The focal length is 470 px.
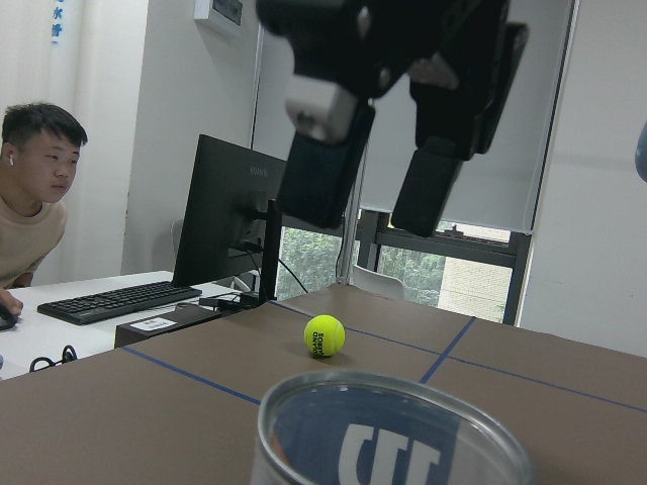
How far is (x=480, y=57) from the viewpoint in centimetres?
18.3

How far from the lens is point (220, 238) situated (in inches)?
42.40

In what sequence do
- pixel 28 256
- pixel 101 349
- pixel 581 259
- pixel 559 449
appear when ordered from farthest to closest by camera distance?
pixel 581 259 → pixel 28 256 → pixel 101 349 → pixel 559 449

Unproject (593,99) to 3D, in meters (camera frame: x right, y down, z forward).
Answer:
(1.260, -0.677, 2.180)

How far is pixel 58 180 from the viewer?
1186 mm

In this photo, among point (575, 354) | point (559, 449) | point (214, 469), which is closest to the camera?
point (214, 469)

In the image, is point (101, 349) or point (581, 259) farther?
point (581, 259)

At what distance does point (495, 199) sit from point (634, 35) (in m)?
0.929

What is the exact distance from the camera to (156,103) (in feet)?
7.265

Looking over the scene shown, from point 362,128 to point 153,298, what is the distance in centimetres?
123.8

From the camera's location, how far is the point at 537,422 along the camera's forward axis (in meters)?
0.649

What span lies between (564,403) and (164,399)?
598 millimetres

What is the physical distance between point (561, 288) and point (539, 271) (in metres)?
0.128

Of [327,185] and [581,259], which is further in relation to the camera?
[581,259]

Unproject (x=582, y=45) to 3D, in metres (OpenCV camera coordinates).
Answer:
(1.204, -0.923, 2.170)

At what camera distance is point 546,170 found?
7.451 ft

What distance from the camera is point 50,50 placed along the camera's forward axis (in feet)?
7.048

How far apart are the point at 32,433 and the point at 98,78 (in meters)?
2.110

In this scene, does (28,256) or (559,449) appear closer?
(559,449)

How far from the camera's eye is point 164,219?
2.394 m

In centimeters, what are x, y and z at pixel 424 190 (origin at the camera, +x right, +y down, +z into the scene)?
(4.8, -2.6, 22.5)

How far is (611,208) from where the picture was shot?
7.189 ft

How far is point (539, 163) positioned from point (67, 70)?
7.446 feet
